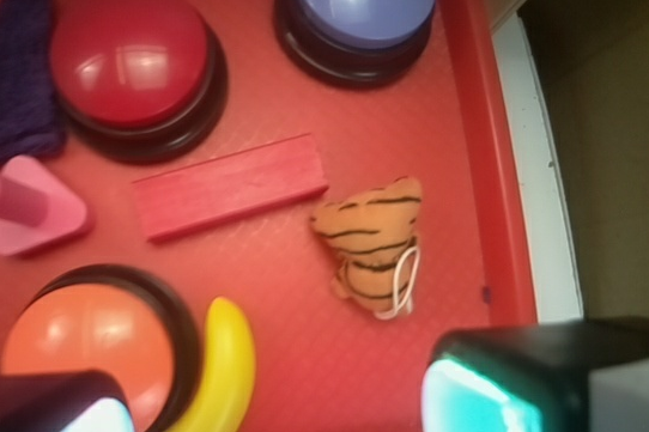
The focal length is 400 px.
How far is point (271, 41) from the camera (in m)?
0.212
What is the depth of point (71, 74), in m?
0.164
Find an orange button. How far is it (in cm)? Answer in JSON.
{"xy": [97, 332], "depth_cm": 15.8}
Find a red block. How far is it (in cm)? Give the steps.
Pixel: (229, 184)
Opposite edges: (140, 213), (321, 163)
Apparent span = √((321 - 140)² + (213 - 163)²) = 188 px
True span ≈ 9.0 cm
Depth = focal length × true span / apparent span = 400 × 9.0 / 188 = 19.1 cm
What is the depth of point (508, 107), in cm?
22.4
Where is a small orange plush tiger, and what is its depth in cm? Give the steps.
Pixel: (371, 247)
Opposite edges: (361, 192), (402, 314)
Apparent span = √((402 - 361)² + (314 - 192)²) = 129 px
True span ≈ 5.9 cm
Depth = focal length × true span / apparent span = 400 × 5.9 / 129 = 18.3 cm
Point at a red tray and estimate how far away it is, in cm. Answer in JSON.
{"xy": [315, 366], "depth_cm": 19.9}
